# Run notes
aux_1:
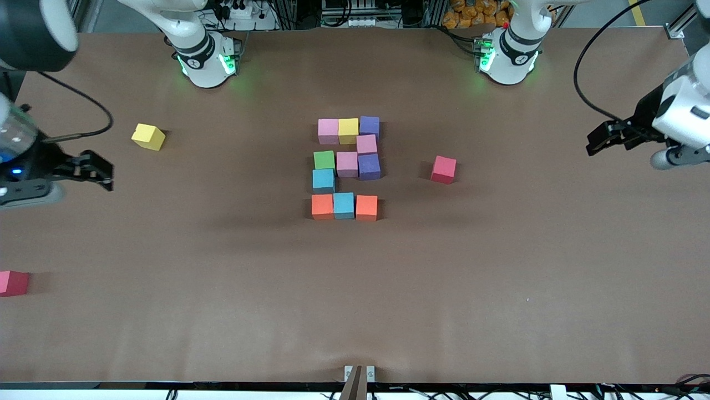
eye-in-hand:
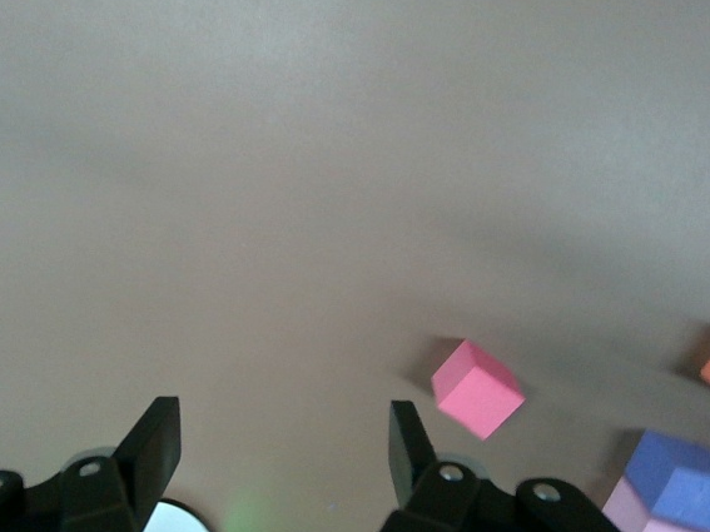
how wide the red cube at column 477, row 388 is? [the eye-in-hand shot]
3.2 in.
